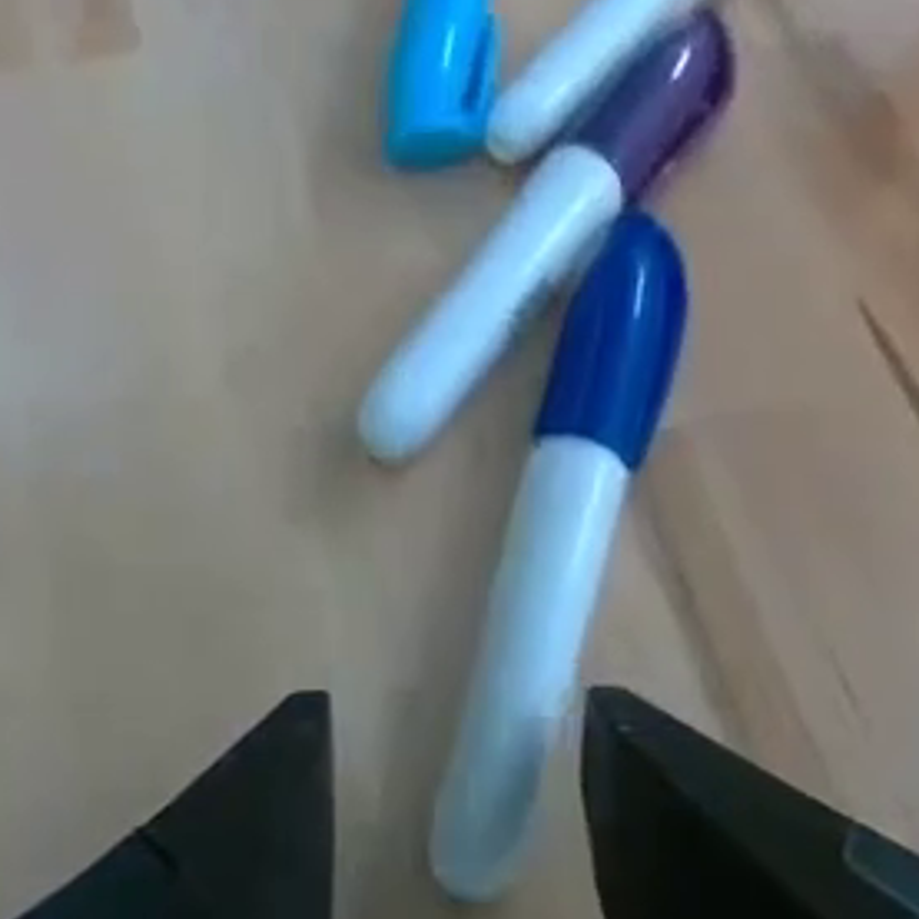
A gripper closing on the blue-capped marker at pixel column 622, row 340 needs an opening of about 1.1 cm.
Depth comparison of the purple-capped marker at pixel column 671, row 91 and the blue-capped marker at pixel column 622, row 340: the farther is the purple-capped marker.
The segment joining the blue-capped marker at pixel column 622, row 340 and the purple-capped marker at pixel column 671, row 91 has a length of 4.6 cm.
